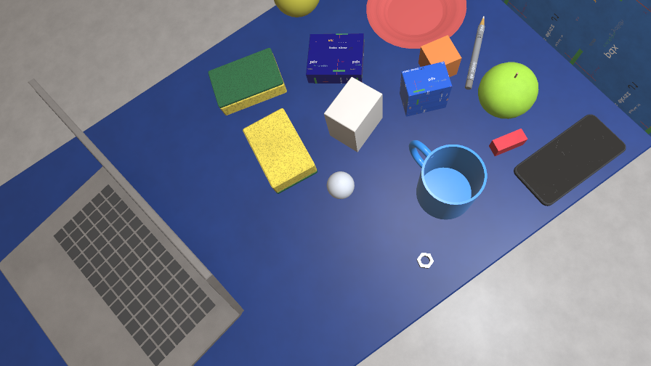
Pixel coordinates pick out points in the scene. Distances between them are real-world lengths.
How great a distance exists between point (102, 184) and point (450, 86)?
0.546 m

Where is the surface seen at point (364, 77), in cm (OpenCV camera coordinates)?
(6.2, -16.9, 67.9)

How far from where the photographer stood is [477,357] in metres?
1.262

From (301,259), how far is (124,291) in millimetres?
259

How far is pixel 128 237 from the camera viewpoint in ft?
2.086

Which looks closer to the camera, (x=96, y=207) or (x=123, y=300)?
(x=123, y=300)

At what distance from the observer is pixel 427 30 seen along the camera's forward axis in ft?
2.250

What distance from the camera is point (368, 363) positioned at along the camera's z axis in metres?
1.294

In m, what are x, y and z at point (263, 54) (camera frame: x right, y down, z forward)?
(-0.099, -0.204, 0.677)

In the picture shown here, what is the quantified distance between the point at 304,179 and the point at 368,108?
0.146 meters

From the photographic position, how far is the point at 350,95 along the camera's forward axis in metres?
0.587

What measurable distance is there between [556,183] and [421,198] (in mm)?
189

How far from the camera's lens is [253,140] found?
633mm

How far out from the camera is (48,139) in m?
1.681

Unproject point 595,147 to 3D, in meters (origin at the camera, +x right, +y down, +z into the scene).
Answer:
(0.376, -0.050, 0.592)

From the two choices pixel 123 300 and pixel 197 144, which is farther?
pixel 197 144

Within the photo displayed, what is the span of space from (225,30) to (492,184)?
1441mm

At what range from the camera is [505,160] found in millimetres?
611

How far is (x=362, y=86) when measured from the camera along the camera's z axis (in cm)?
58.9

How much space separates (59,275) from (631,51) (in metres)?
1.206
